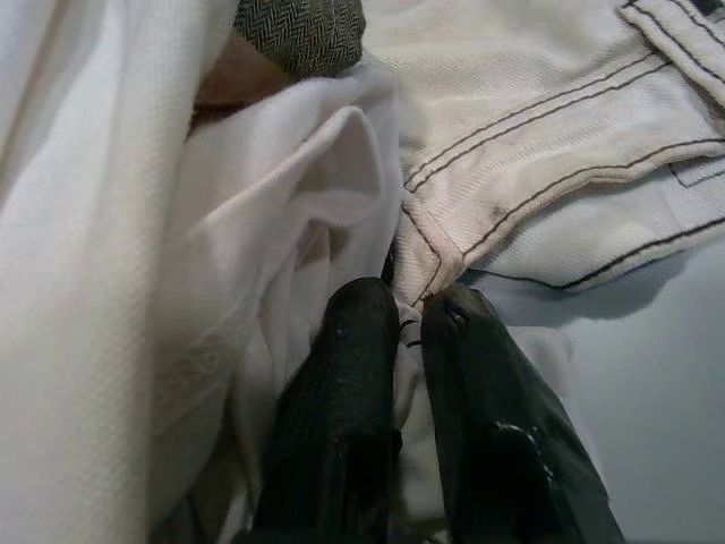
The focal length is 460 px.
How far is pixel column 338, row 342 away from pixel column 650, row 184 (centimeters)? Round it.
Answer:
Estimated: 9 centimetres.
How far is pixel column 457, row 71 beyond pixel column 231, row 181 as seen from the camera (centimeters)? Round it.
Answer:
Estimated 6 centimetres.
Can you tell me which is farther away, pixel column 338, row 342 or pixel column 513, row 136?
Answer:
Pixel column 513, row 136, I'd say.
